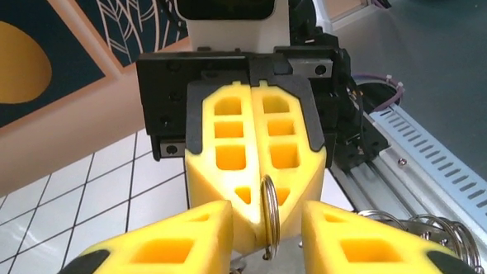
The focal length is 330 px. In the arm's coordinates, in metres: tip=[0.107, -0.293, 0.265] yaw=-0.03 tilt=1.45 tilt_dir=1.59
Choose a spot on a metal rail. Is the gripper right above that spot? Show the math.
Metal rail: at (446, 162)
Spot straight below the gripper: (273, 225)
Offset right in the picture ≈ 0.122 m
Offset up in the picture ≈ 0.211 m
Picture right, in the arm's axes = (cos(yaw), sin(yaw)) = (cos(-0.03), sin(-0.03)) = (1.000, -0.030)
Picture up, in the arm's axes = (-sin(yaw), cos(yaw)) = (0.030, 1.000)
Move = offset right × picture right + offset up × picture up = 0.122 × (1.000, -0.030) + 0.211 × (0.030, 1.000) = (0.128, 0.207) m
New position = tip + move = (0.107, -0.293) + (0.128, 0.207) = (0.235, -0.086) m
Length of the move = √(0.128² + 0.207²) = 0.243 m
Lined up (within 0.02 m)? 0.243 ≥ 0.02, so no
